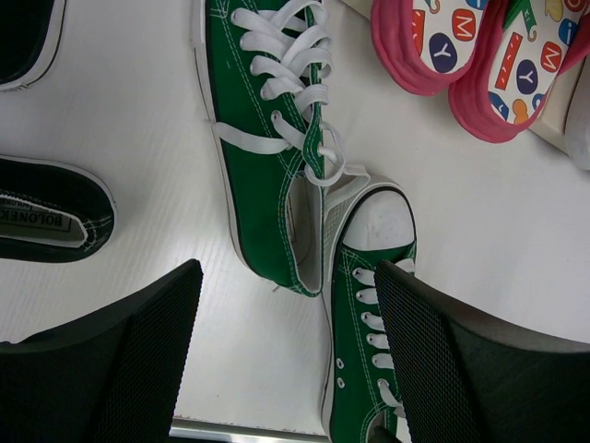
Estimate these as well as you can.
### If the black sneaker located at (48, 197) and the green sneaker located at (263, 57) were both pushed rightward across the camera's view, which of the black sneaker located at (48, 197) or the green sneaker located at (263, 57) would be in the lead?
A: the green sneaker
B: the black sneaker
A: the green sneaker

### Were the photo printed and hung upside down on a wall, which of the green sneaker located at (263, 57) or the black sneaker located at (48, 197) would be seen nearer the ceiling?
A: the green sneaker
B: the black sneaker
B: the black sneaker

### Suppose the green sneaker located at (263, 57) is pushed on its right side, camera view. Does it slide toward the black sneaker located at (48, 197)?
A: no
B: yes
B: yes

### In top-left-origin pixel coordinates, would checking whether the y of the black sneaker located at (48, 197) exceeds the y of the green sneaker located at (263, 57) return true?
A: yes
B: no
A: yes

